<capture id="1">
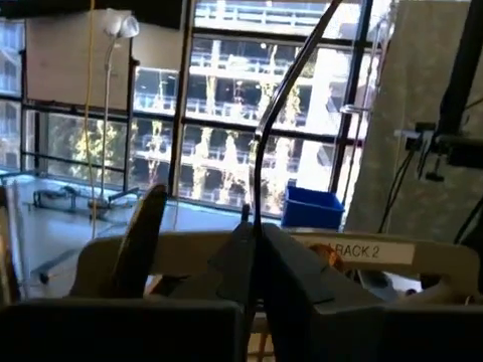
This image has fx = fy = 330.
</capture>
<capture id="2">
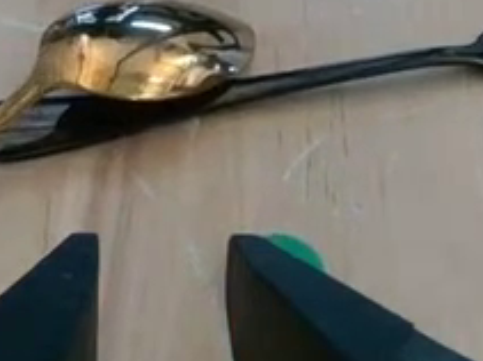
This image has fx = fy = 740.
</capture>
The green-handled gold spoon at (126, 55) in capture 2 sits 0.2 meters from the camera.
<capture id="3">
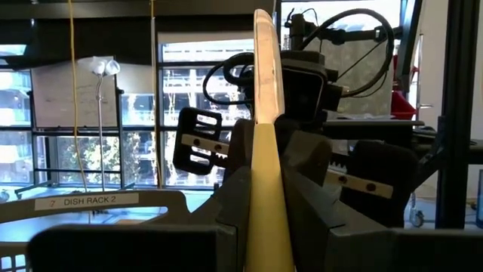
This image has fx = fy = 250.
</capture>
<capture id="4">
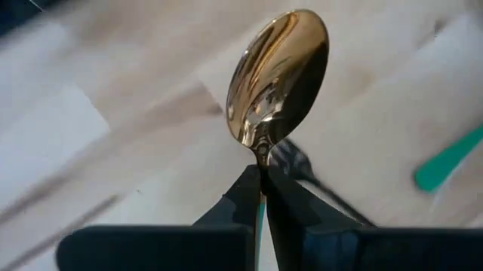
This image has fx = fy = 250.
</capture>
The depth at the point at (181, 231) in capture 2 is 0.2 meters.
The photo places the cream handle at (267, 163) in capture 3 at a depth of 0.1 meters.
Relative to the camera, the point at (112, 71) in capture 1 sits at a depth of 2.9 meters.
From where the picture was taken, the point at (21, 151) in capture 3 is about 3.0 meters away.
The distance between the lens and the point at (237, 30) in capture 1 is 2.9 meters.
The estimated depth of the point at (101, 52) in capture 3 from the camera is 2.9 meters.
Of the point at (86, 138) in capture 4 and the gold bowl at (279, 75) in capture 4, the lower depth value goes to the gold bowl at (279, 75) in capture 4.
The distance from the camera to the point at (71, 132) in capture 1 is 3.1 meters.
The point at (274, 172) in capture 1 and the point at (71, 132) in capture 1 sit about 2.0 meters from each other.
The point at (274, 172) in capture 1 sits 3.1 meters from the camera.
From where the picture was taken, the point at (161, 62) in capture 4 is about 0.2 meters away.
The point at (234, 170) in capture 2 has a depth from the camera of 0.2 meters.
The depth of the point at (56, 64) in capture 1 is 2.8 meters.
